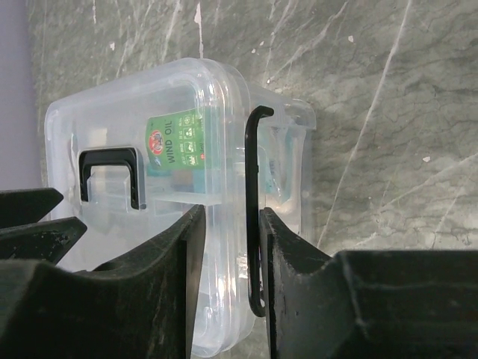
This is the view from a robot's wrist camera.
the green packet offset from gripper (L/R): left by 1.5 in
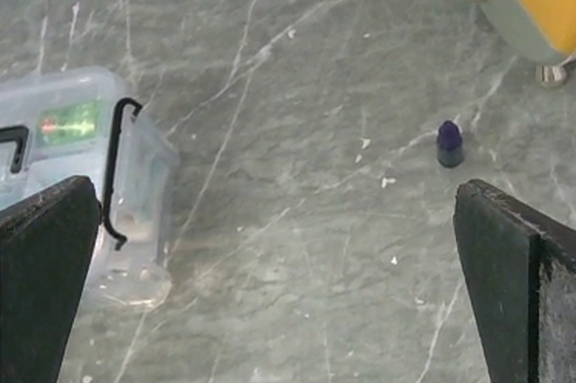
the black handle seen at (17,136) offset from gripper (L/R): left by 8.3 in
